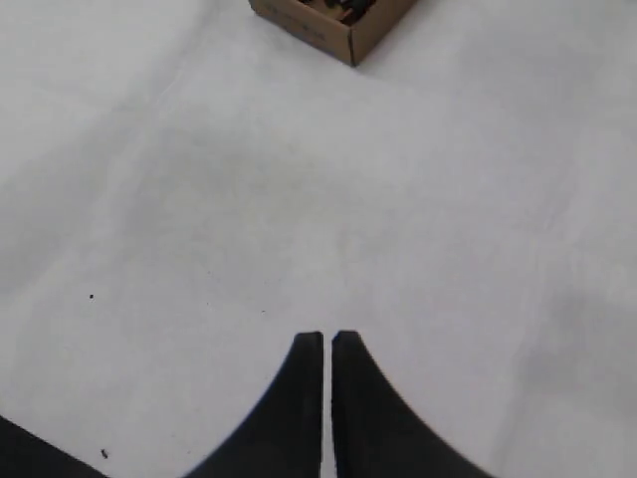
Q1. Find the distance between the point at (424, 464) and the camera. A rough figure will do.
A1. 0.07 m

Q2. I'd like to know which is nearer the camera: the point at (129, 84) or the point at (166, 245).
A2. The point at (166, 245)

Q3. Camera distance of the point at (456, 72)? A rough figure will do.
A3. 0.47 m

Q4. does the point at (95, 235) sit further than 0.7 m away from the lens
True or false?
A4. False

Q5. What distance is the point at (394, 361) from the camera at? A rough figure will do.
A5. 0.38 m

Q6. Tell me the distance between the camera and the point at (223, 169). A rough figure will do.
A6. 0.48 m

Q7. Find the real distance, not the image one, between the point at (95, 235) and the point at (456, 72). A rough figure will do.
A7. 0.38 m

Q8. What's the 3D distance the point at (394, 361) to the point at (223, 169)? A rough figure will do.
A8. 0.24 m

